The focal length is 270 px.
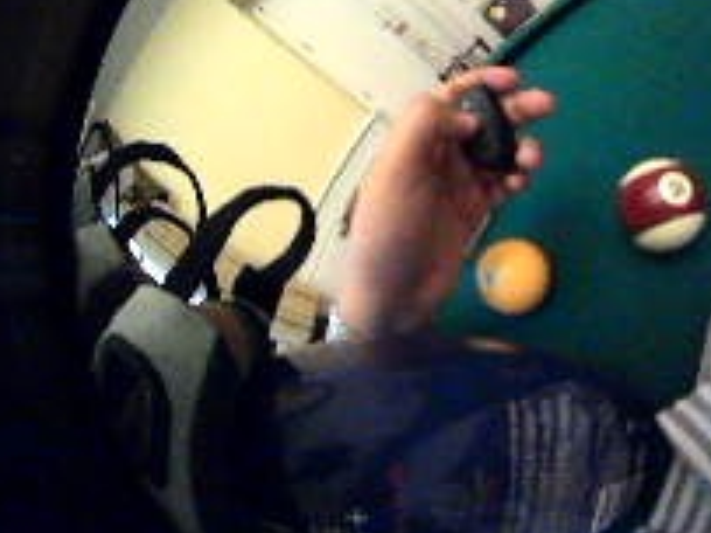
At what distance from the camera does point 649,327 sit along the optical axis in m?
0.09

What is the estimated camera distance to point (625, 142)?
0.429 feet

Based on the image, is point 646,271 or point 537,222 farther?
point 537,222

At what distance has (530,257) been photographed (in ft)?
0.55

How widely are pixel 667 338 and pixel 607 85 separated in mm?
306

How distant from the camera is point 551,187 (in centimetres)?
20.8

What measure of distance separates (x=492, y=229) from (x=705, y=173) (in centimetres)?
23.0

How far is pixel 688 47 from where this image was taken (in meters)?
0.05

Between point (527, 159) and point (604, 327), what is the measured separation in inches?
5.06

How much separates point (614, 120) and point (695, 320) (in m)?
0.22

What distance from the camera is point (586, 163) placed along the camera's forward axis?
0.562 ft

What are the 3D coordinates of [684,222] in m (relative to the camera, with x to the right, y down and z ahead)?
(0.164, -0.014, 0.062)

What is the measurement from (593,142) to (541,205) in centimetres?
9.2

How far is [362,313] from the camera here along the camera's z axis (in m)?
0.17

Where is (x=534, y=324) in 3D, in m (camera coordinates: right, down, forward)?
(0.136, 0.053, 0.181)

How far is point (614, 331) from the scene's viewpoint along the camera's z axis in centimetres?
11.3

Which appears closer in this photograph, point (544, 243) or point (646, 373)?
point (646, 373)

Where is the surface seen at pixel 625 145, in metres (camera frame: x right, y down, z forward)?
(0.225, -0.104, 0.130)

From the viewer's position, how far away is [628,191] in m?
0.09

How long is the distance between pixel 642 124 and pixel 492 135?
171mm

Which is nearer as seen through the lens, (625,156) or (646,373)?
(646,373)
